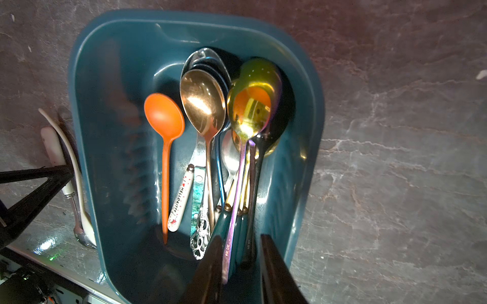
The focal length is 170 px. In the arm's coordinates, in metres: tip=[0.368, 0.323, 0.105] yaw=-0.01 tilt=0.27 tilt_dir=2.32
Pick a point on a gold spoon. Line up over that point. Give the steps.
Gold spoon: pixel (250, 110)
Where the gripper would land: (254, 189)
Offset right in the picture ≈ -0.003 m
Offset up in the picture ≈ 0.067 m
Picture right, in the arm's axes = (cos(yaw), sin(yaw)) = (cos(-0.01), sin(-0.01)) = (1.000, -0.010)
Picture up, in the arm's axes = (-sin(yaw), cos(yaw)) = (0.010, 1.000)
Move = offset right × picture right + offset up × picture up = -0.003 × (1.000, -0.010) + 0.067 × (0.010, 1.000) = (-0.002, 0.067) m
Target = tip + move = (0.368, 0.323) + (-0.002, 0.067) = (0.366, 0.390) m
Length of the move = √((-0.002)² + 0.067²) = 0.067 m
Lined up before the move (within 0.02 m)? 0.067 ≥ 0.02, so no
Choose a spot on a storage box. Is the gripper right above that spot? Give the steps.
Storage box: pixel (78, 132)
Where the gripper would land: (254, 189)
Offset right in the picture ≈ -0.122 m
Offset up in the picture ≈ 0.052 m
Picture right, in the arm's axes = (cos(yaw), sin(yaw)) = (cos(-0.01), sin(-0.01)) = (1.000, -0.010)
Picture up, in the arm's axes = (-sin(yaw), cos(yaw)) = (0.010, 1.000)
Move = offset right × picture right + offset up × picture up = -0.122 × (1.000, -0.010) + 0.052 × (0.010, 1.000) = (-0.121, 0.053) m
Target = tip + move = (0.368, 0.323) + (-0.121, 0.053) = (0.247, 0.376) m
Length of the move = √((-0.121)² + 0.053²) = 0.132 m
Lined up (within 0.02 m)? 0.132 ≥ 0.02, so no
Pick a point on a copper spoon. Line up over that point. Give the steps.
Copper spoon: pixel (202, 100)
Where the gripper would land: (254, 189)
Offset right in the picture ≈ -0.043 m
Offset up in the picture ≈ 0.073 m
Picture right, in the arm's axes = (cos(yaw), sin(yaw)) = (cos(-0.01), sin(-0.01)) = (1.000, -0.010)
Picture up, in the arm's axes = (-sin(yaw), cos(yaw)) = (0.010, 1.000)
Move = offset right × picture right + offset up × picture up = -0.043 × (1.000, -0.010) + 0.073 × (0.010, 1.000) = (-0.042, 0.073) m
Target = tip + move = (0.368, 0.323) + (-0.042, 0.073) = (0.326, 0.396) m
Length of the move = √((-0.042)² + 0.073²) = 0.084 m
Lined up before the move (within 0.02 m)? 0.084 ≥ 0.02, so no
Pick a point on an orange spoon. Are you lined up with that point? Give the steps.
Orange spoon: pixel (163, 116)
Where the gripper would land: (254, 189)
Offset right in the picture ≈ -0.087 m
Offset up in the picture ≈ 0.058 m
Picture right, in the arm's axes = (cos(yaw), sin(yaw)) = (cos(-0.01), sin(-0.01)) = (1.000, -0.010)
Picture up, in the arm's axes = (-sin(yaw), cos(yaw)) = (0.010, 1.000)
Move = offset right × picture right + offset up × picture up = -0.087 × (1.000, -0.010) + 0.058 × (0.010, 1.000) = (-0.086, 0.059) m
Target = tip + move = (0.368, 0.323) + (-0.086, 0.059) = (0.282, 0.382) m
Length of the move = √((-0.086)² + 0.059²) = 0.104 m
Lined up (within 0.02 m)? 0.104 ≥ 0.02, so no
